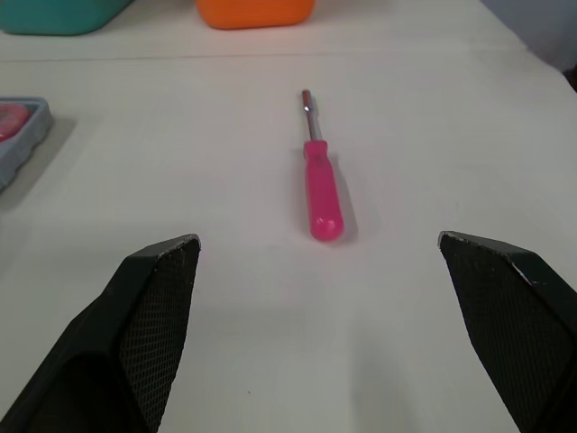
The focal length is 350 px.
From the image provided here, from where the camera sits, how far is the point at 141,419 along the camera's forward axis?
0.062 meters

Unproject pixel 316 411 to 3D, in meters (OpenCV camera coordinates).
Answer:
(0.012, 0.082, 0.149)

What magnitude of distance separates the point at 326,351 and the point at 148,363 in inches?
4.52

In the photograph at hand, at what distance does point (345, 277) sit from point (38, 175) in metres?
0.227

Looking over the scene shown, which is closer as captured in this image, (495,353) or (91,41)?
(495,353)

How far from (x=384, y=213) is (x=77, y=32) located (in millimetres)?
445

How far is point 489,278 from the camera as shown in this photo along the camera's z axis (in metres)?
0.079

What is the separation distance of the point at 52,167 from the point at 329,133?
206mm

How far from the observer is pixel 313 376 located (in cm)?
15.8

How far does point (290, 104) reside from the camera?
0.300 meters

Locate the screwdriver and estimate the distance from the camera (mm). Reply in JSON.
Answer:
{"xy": [320, 185], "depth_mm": 221}

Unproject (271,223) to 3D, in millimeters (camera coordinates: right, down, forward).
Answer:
(-11, 3, 217)

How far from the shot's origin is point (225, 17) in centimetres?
41.8

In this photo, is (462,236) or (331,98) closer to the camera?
(462,236)

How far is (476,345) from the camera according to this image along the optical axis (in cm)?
8.4

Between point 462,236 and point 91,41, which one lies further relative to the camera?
point 91,41

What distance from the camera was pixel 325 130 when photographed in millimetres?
274

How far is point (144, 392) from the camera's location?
0.064 metres
